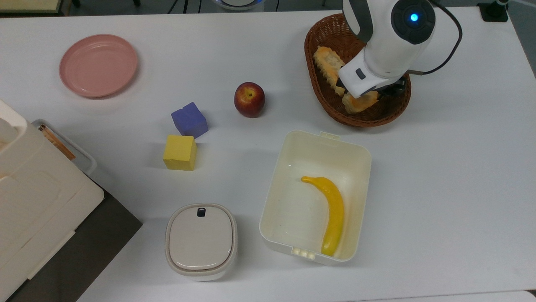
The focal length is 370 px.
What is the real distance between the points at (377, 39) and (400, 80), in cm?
22.2
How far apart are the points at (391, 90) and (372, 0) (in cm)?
29.5
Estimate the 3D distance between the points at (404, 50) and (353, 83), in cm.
13.5
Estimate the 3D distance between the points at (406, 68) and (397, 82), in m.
0.135
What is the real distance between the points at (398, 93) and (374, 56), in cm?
20.9
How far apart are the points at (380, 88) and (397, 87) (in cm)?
6.2
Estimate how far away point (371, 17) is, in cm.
60.3
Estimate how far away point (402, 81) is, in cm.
79.8
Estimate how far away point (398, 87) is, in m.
0.800
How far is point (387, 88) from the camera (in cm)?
85.1
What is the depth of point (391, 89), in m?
0.847
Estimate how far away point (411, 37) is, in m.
0.558
